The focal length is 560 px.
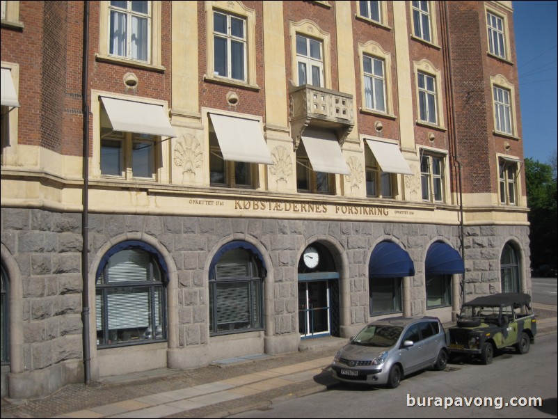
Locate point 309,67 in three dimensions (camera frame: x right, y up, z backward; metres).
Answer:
(1.18, 5.39, -21.14)

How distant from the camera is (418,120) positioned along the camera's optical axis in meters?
25.1

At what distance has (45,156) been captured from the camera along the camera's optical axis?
45.7 feet

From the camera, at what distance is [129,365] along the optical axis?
15469mm

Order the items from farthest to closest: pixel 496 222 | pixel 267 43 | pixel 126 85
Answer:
pixel 496 222, pixel 267 43, pixel 126 85

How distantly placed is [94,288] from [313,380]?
21.0 feet

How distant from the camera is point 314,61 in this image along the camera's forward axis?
21312 mm

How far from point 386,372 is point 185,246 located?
692 centimetres

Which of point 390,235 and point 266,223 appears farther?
point 390,235

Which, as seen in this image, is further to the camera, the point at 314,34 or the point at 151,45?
the point at 314,34

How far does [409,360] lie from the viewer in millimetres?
14477

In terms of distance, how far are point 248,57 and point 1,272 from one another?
10.6 metres

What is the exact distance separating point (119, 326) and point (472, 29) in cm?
2220

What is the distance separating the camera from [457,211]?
87.2ft

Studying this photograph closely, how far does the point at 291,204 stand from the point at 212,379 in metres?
6.92

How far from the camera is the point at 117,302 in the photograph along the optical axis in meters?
15.7

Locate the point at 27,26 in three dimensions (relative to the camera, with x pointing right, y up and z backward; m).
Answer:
(-6.21, 4.53, -13.73)

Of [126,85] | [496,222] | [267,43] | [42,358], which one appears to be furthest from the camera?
[496,222]

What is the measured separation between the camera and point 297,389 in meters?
14.1

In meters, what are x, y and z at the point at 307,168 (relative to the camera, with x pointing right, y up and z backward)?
(1.06, 1.52, -20.39)

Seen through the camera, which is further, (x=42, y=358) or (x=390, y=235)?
(x=390, y=235)

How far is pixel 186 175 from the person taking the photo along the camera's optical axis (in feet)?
55.7

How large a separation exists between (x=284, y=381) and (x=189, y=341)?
11.0 ft
